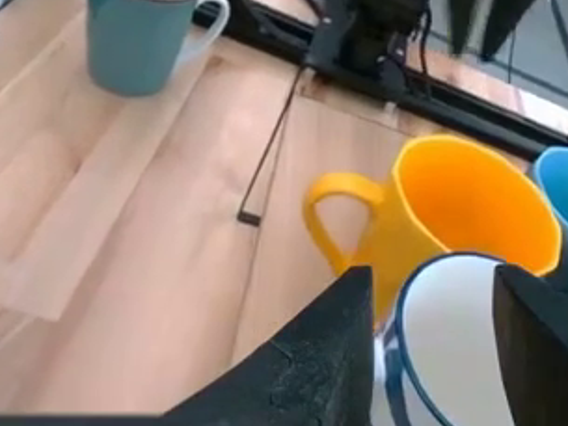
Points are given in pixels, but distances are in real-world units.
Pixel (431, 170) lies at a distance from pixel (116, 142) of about 34.2 centimeters.
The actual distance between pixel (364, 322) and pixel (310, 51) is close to 67.7 centimeters.
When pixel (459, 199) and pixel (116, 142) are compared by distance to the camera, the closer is pixel (459, 199).
